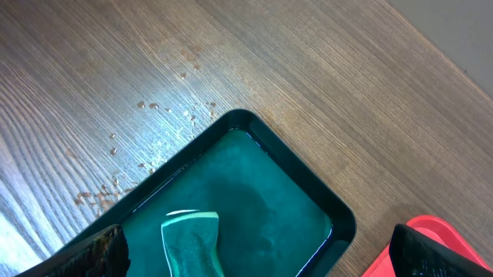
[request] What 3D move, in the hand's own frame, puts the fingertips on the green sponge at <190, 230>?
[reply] left: 6.8 centimetres; down: 11.5 centimetres; forward: 12.4 centimetres
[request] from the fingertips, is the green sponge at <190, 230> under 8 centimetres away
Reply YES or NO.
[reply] NO
